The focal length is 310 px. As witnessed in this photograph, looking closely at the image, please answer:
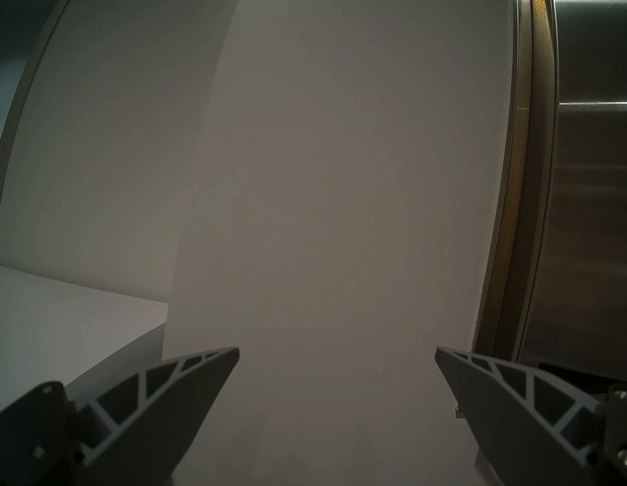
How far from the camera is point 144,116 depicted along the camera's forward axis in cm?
50.4

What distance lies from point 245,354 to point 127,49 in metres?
0.575

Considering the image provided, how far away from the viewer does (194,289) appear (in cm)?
24.7

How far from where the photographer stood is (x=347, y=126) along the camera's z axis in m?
0.260

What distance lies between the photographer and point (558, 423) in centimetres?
5.3

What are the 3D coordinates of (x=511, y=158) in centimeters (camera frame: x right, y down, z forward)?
(17.1, -7.6, 24.5)

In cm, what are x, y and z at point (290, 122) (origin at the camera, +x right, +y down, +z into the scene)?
(-2.0, -10.0, 25.6)

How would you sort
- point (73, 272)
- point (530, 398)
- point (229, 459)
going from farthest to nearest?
point (73, 272), point (229, 459), point (530, 398)

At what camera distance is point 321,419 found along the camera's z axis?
0.847 feet

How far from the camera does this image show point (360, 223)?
0.857 ft

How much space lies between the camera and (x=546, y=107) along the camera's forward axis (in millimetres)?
251

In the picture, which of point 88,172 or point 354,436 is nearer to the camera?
point 354,436

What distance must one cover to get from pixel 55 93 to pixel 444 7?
2.045ft

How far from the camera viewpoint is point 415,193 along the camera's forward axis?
0.876 feet

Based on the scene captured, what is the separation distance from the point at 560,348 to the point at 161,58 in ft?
2.326

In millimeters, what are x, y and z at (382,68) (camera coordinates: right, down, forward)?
(60, -156, 264)

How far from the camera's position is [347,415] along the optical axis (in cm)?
26.1

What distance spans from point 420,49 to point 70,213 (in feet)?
1.850

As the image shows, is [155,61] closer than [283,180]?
No

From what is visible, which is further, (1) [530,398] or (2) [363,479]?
(2) [363,479]

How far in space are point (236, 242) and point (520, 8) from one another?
14.11 inches

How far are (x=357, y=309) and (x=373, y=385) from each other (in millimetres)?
74

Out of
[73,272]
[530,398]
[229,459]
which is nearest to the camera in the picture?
[530,398]
